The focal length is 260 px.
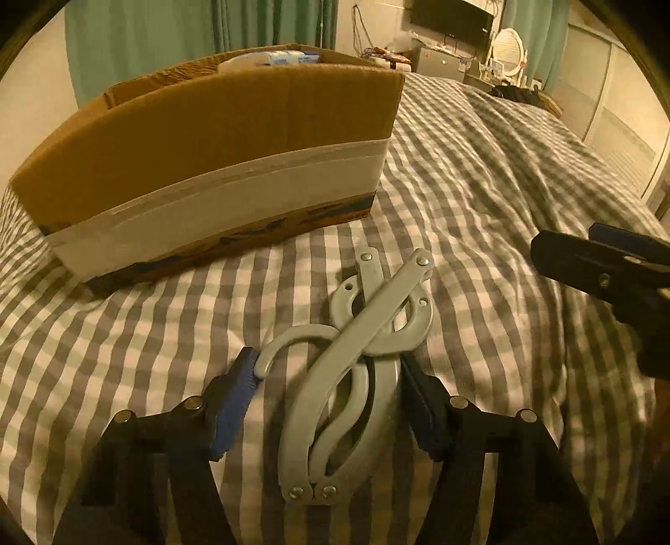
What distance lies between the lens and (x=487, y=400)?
9.7 cm

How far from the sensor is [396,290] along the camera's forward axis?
0.387 feet

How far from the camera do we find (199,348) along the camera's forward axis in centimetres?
11.3

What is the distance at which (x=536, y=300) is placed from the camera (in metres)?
0.127

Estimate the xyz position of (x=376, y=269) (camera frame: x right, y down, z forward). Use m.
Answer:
(0.027, -0.009, 0.133)

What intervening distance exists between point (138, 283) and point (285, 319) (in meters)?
0.099

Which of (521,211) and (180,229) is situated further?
(521,211)

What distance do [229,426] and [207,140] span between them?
0.360ft

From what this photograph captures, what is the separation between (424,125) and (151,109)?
0.319m

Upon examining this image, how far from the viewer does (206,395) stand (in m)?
0.080

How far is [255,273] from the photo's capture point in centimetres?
14.6

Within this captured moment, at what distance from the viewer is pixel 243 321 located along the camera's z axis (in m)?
0.127

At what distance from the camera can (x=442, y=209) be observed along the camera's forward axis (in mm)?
184

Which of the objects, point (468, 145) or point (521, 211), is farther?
point (468, 145)

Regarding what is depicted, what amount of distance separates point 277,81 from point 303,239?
0.096 meters

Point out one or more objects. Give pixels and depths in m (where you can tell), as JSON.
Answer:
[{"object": "open cardboard box", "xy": [218, 138], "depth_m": 0.087}, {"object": "grey folding metal hanger", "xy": [356, 369]}]

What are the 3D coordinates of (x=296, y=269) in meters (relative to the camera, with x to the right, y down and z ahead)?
(-0.016, -0.010, 0.143)

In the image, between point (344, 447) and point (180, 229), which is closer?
point (344, 447)
